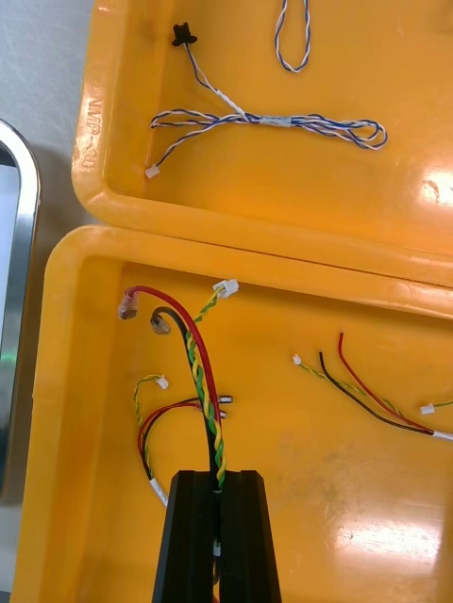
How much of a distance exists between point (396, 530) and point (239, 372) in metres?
0.166

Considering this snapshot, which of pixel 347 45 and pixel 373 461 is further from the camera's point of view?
pixel 373 461

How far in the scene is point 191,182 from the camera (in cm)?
23.4

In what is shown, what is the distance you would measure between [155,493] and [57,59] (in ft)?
0.973

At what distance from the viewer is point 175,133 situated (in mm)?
229

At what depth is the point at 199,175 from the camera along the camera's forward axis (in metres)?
0.234

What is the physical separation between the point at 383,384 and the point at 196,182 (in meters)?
0.183

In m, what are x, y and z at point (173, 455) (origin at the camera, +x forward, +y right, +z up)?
(0.261, -0.032, -0.109)

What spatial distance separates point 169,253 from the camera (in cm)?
17.7

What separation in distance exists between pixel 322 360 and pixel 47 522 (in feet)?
0.616

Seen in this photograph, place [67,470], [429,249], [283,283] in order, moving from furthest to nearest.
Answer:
[429,249] → [67,470] → [283,283]

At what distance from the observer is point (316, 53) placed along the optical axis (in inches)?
8.70

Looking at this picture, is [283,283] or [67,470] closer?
[283,283]

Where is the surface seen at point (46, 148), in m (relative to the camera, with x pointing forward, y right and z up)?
(0.237, -0.110, 0.098)

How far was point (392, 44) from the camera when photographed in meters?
0.219

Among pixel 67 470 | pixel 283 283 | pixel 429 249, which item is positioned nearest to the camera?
pixel 283 283

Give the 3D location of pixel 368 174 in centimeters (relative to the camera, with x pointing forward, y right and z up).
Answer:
(23.1, 9.4, 7.9)

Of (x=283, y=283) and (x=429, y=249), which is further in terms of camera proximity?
(x=429, y=249)

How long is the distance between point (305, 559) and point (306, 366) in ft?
0.487

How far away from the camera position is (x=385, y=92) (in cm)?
22.3

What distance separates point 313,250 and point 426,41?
158 mm

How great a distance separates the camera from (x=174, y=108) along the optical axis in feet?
0.746

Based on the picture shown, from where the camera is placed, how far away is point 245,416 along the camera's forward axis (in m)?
0.256
